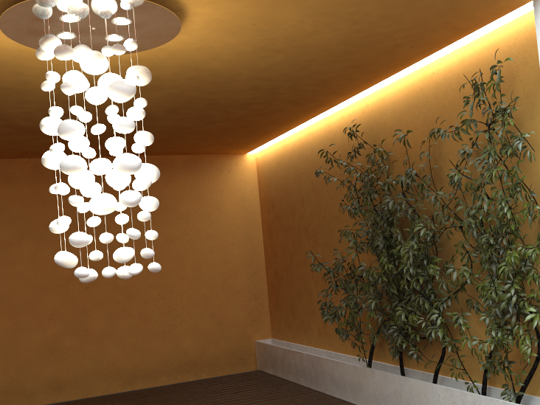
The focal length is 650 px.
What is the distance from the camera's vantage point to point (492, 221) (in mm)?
4775

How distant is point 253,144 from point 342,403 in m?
3.58

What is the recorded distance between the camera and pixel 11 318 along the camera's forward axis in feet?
25.8

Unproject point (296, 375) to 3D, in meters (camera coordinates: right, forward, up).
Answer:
(0.31, 7.68, -2.06)

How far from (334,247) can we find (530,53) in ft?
10.9

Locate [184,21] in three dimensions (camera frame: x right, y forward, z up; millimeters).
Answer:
(-516, 4040, 1101)

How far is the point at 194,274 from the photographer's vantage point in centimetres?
874

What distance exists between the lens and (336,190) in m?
7.03

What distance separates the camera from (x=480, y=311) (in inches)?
187

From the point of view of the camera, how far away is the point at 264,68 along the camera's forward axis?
204 inches

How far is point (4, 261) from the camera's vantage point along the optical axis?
7.92 meters

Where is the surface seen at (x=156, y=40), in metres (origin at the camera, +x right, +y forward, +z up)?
(-0.70, 4.13, 1.01)

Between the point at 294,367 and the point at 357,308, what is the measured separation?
2.29 meters

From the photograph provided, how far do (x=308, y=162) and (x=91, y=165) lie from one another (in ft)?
14.0

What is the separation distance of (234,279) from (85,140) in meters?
5.23

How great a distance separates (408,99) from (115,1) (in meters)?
3.00

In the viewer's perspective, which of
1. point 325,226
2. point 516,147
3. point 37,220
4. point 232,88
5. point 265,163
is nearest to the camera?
point 516,147

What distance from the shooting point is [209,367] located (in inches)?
342

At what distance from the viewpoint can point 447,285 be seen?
15.7 ft

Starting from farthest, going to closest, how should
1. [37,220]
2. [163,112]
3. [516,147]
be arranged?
[37,220] → [163,112] → [516,147]

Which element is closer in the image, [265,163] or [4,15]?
[4,15]

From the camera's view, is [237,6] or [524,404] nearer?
[237,6]

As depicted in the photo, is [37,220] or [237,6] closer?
[237,6]
